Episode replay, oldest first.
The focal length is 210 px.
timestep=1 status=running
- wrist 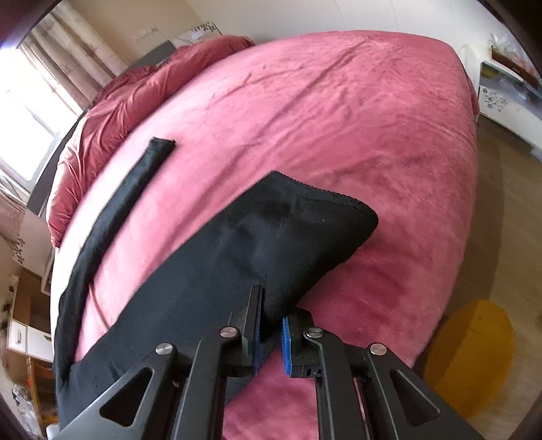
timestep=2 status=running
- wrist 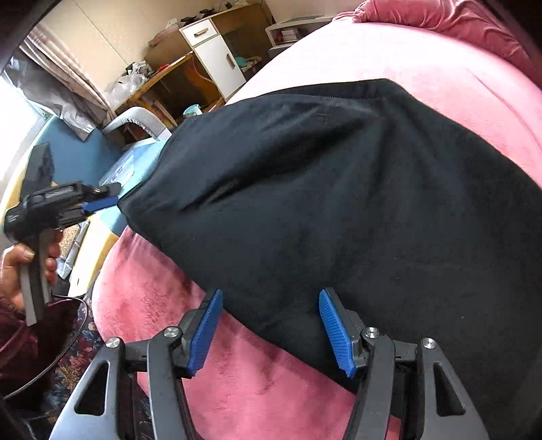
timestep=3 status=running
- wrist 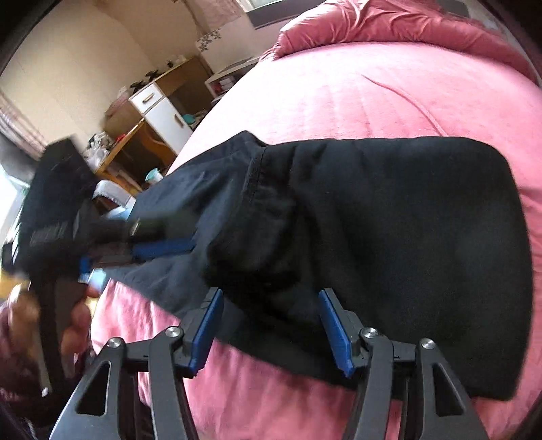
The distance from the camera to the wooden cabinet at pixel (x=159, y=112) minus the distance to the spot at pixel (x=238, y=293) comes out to 1010 mm.
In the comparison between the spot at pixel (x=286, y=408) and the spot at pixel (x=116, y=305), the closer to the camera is the spot at pixel (x=286, y=408).
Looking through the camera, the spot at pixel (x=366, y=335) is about 73 mm away.
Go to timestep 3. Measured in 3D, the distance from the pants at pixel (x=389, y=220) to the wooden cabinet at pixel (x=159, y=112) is 1607 mm.
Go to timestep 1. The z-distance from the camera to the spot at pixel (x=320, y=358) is 62 mm.
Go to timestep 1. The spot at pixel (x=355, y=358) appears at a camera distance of 63 mm.
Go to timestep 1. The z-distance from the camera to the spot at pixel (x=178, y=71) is 768 mm.
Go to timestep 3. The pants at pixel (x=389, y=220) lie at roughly 133 mm from the camera.
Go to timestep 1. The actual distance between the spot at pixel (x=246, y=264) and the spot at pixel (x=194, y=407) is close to 123 mm.
